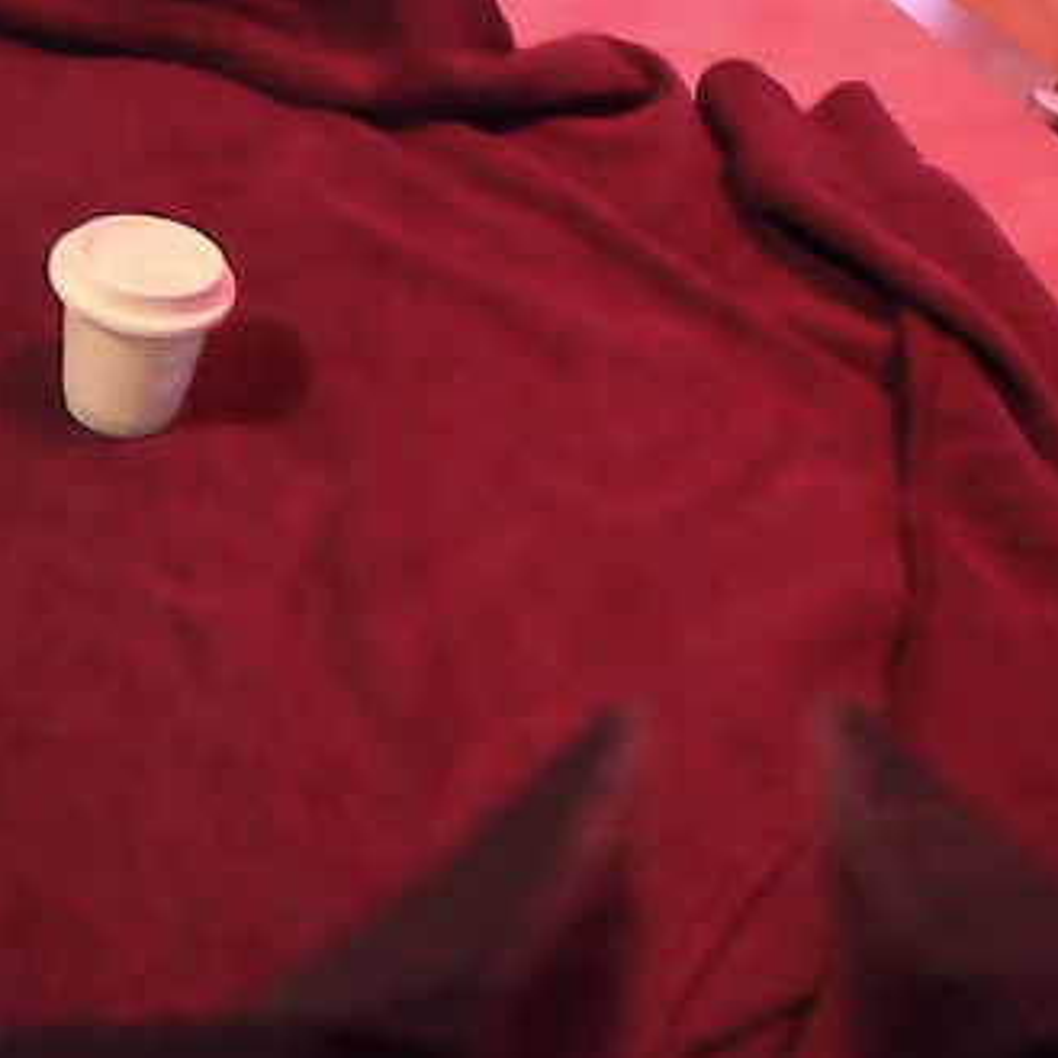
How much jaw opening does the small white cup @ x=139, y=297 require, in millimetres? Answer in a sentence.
To grasp the small white cup @ x=139, y=297, the gripper must open about 29 mm.
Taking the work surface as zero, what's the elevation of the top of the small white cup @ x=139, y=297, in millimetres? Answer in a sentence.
Measured up from the work surface, the highest point of the small white cup @ x=139, y=297 is at 42 mm.
